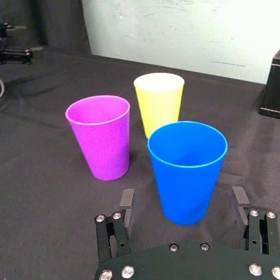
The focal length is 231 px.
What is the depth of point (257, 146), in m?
0.317
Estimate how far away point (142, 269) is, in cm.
11.1
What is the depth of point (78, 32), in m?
0.881
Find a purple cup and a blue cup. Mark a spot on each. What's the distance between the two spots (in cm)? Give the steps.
Purple cup: at (101, 136), depth ≈ 21.6 cm
Blue cup: at (187, 169), depth ≈ 15.9 cm
Gap across the image ≈ 8.1 cm
Depth gap = 21.6 − 15.9 = 5.7 cm
Total distance = √(gap across the image² + depth gap²) = √(8.1² + 5.7²) = 9.9 cm
